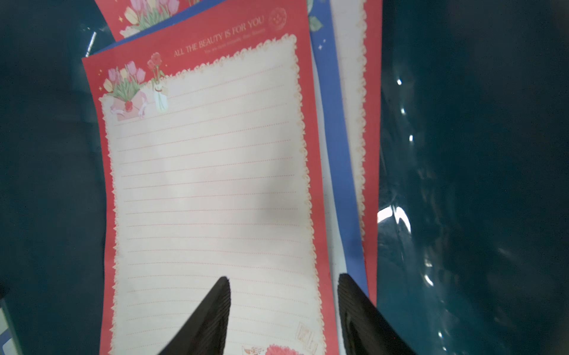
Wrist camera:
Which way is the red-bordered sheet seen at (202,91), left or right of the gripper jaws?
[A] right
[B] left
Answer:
[B] left
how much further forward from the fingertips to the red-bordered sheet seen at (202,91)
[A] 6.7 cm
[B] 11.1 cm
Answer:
[A] 6.7 cm
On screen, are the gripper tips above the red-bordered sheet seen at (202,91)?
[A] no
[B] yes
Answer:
[A] no
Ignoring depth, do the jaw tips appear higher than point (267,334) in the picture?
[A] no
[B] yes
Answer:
[B] yes
